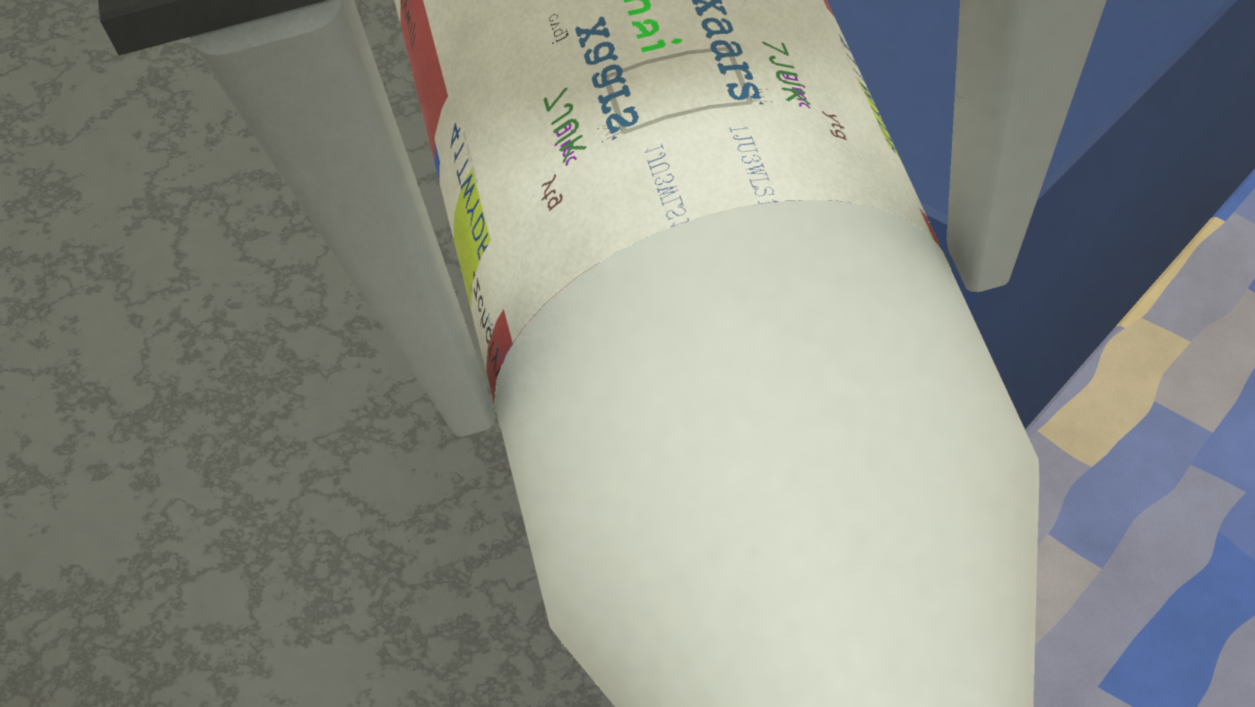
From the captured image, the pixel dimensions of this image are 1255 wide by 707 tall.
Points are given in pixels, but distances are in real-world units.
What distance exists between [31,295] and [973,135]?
1863 mm

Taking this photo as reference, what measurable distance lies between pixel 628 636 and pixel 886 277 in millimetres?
61

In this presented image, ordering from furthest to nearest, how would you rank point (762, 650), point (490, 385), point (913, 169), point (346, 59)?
point (913, 169) → point (490, 385) → point (762, 650) → point (346, 59)

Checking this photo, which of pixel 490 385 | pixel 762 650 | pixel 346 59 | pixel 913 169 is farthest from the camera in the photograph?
pixel 913 169

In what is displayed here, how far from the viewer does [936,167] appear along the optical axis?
1.108 m

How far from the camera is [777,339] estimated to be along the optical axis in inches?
8.55

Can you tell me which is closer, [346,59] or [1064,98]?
[346,59]

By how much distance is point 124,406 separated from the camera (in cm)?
181.4

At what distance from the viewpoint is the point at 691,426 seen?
0.700 feet

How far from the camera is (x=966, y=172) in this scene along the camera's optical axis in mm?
236

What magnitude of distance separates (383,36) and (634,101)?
2.112 meters

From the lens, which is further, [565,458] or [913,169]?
[913,169]

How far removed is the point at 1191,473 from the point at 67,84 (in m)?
1.873

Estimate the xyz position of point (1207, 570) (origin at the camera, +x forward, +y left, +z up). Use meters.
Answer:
(0.632, -0.226, -0.084)

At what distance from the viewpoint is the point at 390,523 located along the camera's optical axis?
5.613ft

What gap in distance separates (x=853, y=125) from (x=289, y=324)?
5.608 ft

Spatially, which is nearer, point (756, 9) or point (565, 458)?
point (565, 458)

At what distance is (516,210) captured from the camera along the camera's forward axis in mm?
247

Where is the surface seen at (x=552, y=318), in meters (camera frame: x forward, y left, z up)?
(0.235, 0.011, 0.005)

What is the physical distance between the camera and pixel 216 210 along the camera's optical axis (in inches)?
80.16

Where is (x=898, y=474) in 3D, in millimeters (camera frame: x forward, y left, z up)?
(211, -35, -16)

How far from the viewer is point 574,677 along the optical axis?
1588mm

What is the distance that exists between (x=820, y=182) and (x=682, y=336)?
0.112 feet
